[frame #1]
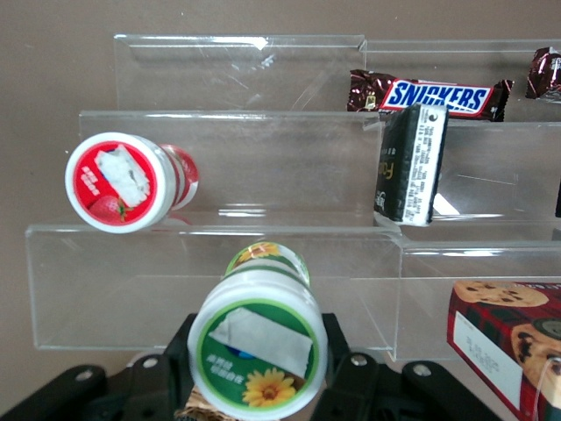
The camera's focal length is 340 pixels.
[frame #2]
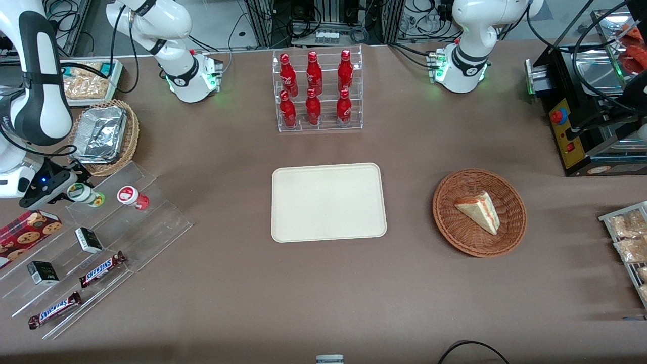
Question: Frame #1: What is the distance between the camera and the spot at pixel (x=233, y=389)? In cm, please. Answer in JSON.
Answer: {"result_cm": 12.5}

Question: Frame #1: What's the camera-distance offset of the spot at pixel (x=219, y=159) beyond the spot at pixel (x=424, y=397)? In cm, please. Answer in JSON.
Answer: {"result_cm": 25.7}

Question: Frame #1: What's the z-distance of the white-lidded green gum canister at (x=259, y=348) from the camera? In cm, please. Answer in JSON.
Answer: {"result_cm": 12.2}

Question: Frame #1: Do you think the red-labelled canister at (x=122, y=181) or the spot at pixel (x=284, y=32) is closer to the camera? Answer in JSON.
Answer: {"result": "red-labelled canister at (x=122, y=181)"}

